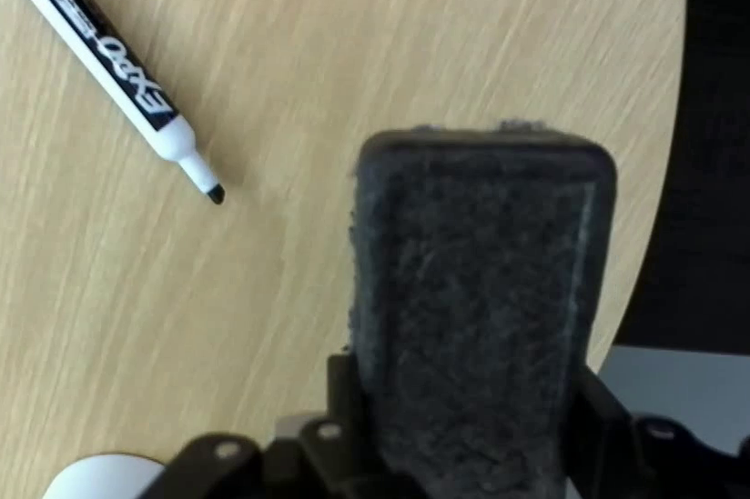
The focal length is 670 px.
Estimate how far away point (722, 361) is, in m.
1.227
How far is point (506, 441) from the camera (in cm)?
14.6
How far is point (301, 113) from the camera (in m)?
0.263
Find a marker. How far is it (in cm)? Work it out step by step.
Position in the image: (79, 22)
Edges: (116, 104), (150, 76)
Apparent span = sqrt((150 - 116)**2 + (104 - 76)**2) = 44 px
Actual span ~ 1.6 cm
Distance from the camera = focal length * actual span / apparent span = 670 * 1.6 / 44 = 24.4 cm
